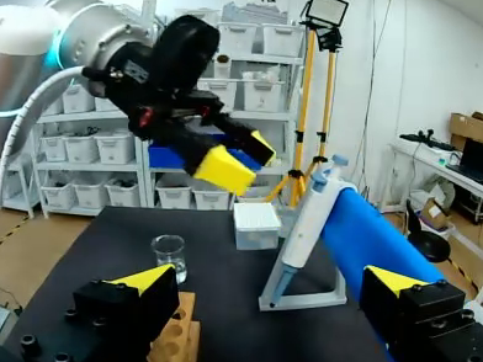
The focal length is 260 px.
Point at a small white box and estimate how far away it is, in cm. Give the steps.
Location: (255, 223)
Edges: (234, 225), (281, 225)
Size in pixels = 281 - 234 = 47 px
Real size: about 10.8 cm
Distance = focal length * real size / size in pixels = 260 * 10.8 / 47 = 59.7 cm
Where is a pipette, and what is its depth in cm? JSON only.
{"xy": [302, 223], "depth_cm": 29.0}
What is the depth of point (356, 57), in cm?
227.6
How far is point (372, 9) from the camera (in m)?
2.12
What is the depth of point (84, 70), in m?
0.18
